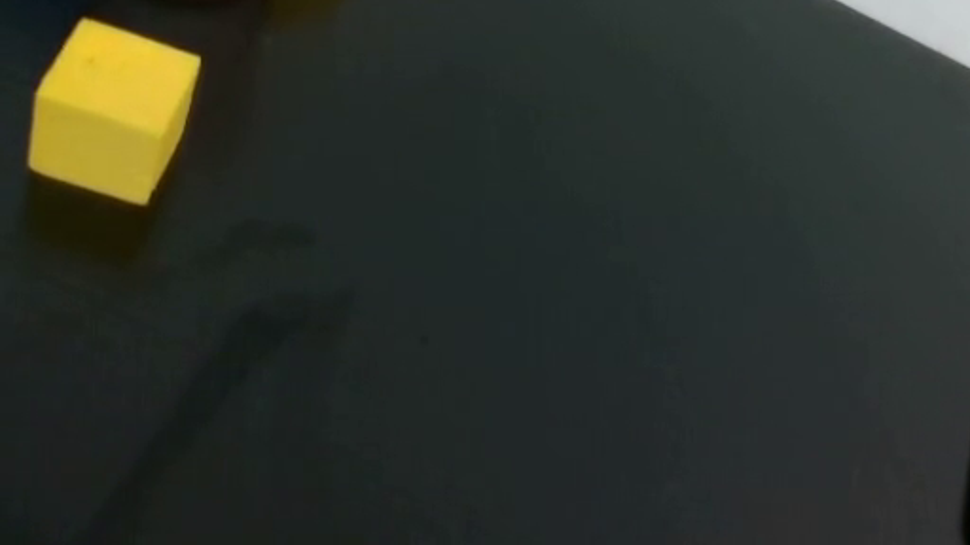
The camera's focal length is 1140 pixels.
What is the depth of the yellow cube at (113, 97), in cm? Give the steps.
Physical size ≈ 5.1 cm
Edges: (84, 187), (135, 34)
Apparent size = √((135 - 84)² + (187 - 34)²) = 161 px
Distance = focal length × physical size / apparent size = 1140 × 5.1 / 161 = 36.1 cm
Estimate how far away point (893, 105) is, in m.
0.614
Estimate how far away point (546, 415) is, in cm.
38.7
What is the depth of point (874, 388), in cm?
46.3
